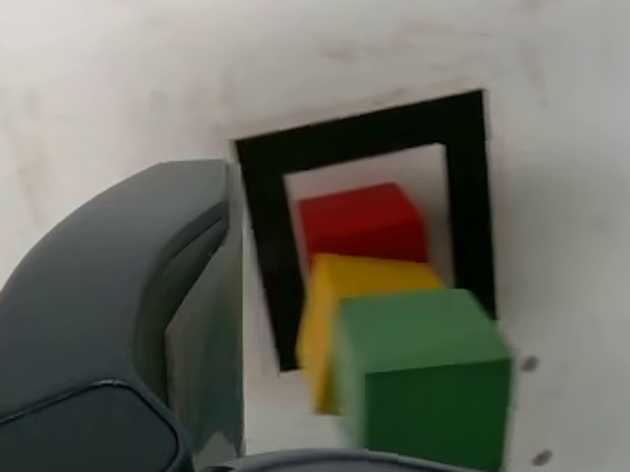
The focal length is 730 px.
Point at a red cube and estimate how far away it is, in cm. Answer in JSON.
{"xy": [375, 223], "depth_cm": 24.9}
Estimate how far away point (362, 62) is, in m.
0.261
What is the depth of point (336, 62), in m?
0.261
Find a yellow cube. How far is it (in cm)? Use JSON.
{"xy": [338, 276], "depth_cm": 23.0}
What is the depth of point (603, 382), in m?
0.320
